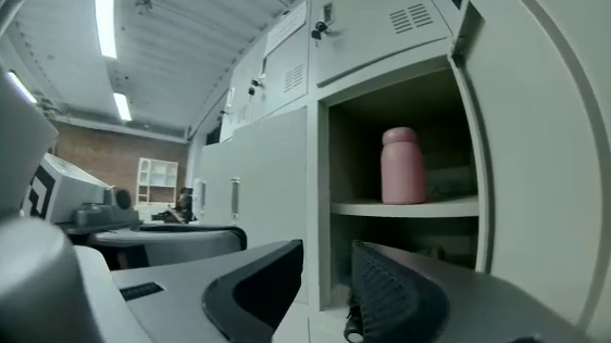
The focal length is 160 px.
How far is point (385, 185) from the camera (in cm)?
28.2
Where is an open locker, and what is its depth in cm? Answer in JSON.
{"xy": [396, 208], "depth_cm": 25.3}
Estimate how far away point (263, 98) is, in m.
0.479
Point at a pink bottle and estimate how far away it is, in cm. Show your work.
Location: (403, 165)
Endpoints: (381, 166), (423, 166)
Size in the image = 423 - 381 = 42 px
Physical size ~ 7.4 cm
Distance = focal length * physical size / size in the image = 160 * 7.4 / 42 = 28.2 cm
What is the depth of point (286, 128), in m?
0.357
